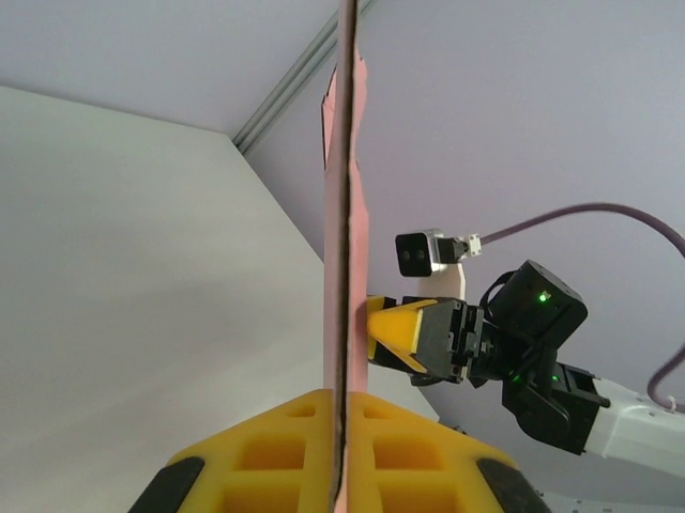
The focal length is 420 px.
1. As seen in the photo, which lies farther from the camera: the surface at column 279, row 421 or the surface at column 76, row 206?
surface at column 76, row 206
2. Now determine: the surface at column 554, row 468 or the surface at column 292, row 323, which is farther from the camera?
surface at column 554, row 468
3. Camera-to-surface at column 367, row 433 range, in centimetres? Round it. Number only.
7
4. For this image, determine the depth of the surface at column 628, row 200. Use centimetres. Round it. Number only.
62
